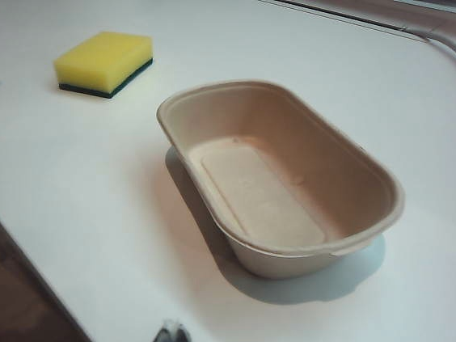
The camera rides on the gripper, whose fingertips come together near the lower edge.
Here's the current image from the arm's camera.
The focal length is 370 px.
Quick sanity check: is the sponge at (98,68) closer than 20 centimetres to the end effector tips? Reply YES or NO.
NO

